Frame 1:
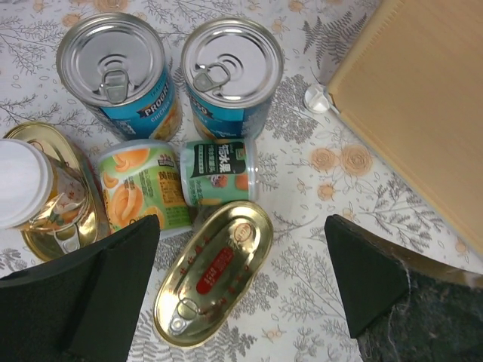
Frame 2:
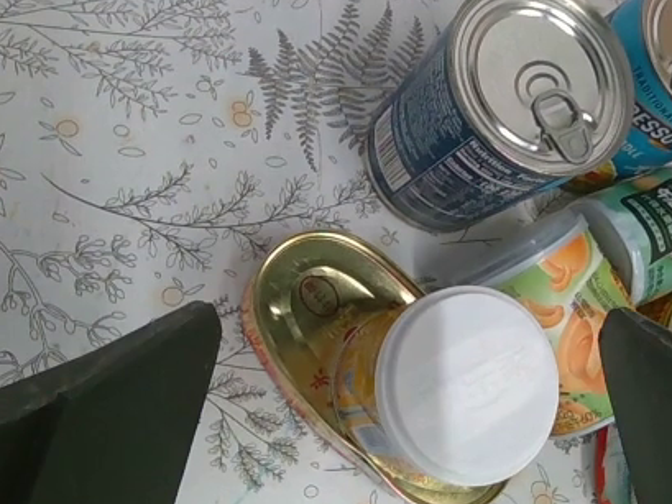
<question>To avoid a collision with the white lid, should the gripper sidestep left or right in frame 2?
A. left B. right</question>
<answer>A.</answer>
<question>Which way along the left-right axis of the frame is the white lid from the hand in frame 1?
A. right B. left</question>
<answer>B.</answer>
